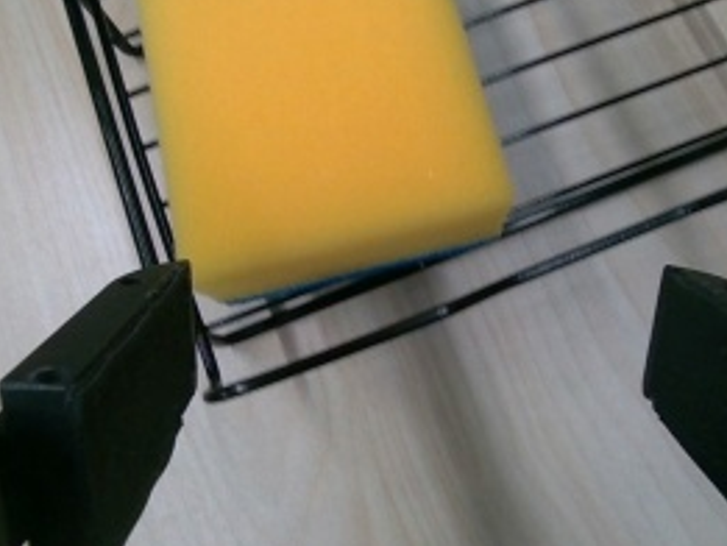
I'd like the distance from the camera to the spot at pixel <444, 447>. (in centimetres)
Maybe 17.7 cm.
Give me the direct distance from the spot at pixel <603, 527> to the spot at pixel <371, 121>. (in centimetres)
That's roughly 12.9 cm.
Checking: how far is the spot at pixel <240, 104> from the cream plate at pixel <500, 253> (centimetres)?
I can't answer that: there isn't a cream plate in the photo.
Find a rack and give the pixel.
<661, 84>
